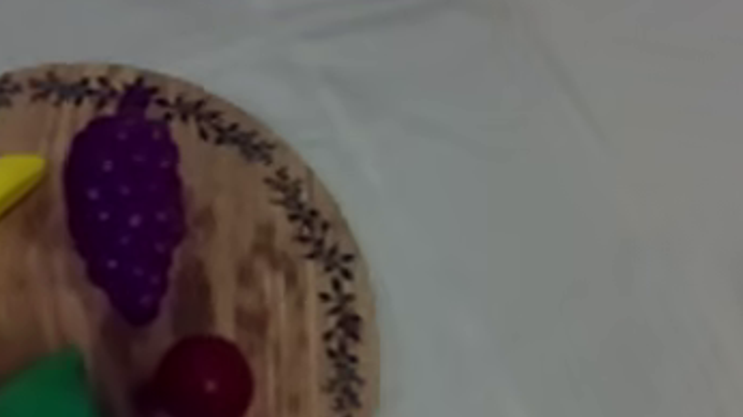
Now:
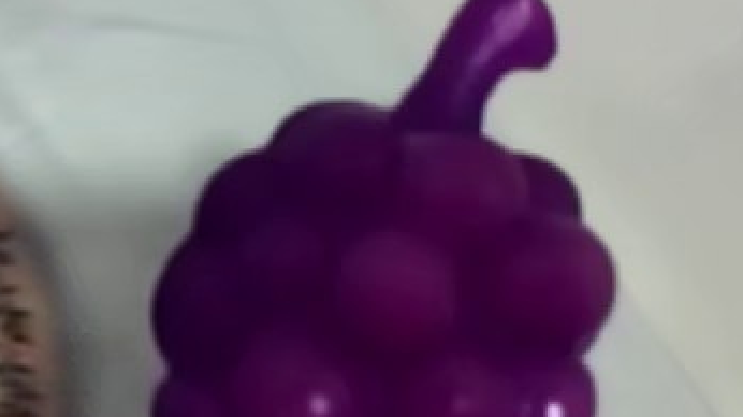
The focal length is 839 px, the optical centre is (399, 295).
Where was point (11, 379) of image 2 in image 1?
[342, 363]
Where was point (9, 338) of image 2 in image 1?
[344, 333]
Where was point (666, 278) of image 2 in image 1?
out of view
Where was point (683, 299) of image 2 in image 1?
out of view
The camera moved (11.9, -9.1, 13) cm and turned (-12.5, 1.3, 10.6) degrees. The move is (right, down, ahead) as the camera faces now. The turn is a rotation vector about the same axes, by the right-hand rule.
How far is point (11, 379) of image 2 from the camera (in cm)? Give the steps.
In image 1: (342, 363)
Lens distortion: too large to triangulate
Depth by eye ≈ 32.2 cm
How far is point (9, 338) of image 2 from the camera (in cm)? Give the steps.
In image 1: (344, 333)
Lens distortion: too large to triangulate
Depth by eye ≈ 32.5 cm
